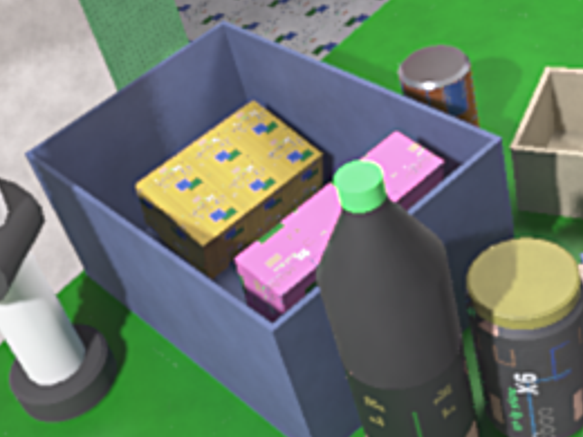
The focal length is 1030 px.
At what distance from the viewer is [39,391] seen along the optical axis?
3.123 feet

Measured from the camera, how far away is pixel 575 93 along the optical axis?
3.473ft

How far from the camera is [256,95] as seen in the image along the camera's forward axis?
1.138 m

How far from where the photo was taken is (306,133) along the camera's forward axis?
110.3 cm

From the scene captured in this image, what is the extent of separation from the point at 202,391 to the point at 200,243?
0.142 metres

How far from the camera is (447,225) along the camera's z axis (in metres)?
0.849

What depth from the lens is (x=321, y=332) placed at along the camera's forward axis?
0.793 m

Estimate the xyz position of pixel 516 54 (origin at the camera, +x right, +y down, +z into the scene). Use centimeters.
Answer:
(26.8, -19.5, 122.3)

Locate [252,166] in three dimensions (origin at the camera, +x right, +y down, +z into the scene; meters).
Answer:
(-0.040, -0.053, 1.048)

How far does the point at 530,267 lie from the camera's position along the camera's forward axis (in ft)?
2.501

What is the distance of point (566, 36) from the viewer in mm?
1226

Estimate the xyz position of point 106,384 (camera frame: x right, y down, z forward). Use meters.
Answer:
(-0.174, 0.156, 0.970)

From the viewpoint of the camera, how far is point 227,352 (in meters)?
0.877

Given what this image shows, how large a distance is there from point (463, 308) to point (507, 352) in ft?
0.529
